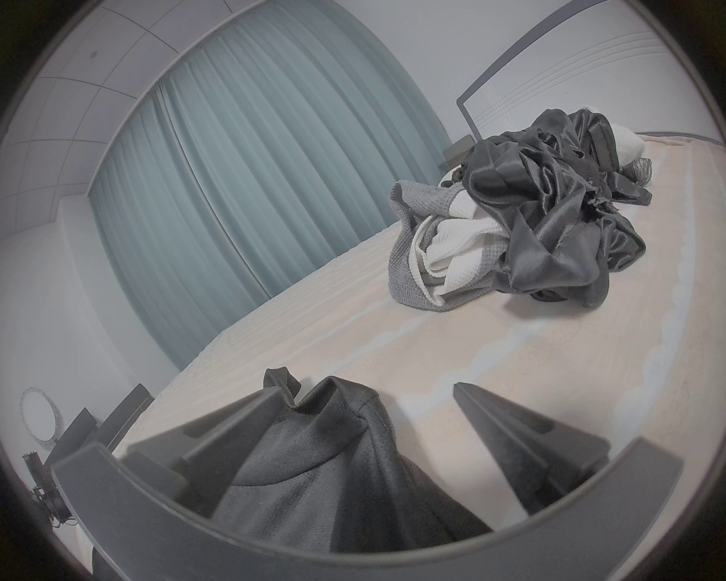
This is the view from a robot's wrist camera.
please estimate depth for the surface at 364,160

114.2 cm

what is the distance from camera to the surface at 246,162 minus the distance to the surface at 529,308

97.1 cm

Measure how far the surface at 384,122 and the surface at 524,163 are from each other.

142.9 cm

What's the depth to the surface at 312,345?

24.3 cm

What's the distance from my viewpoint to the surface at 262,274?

134.2 cm

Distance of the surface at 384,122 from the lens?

107.0 cm

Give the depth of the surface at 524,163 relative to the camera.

9.6 cm

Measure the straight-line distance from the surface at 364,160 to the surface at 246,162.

81.8 cm

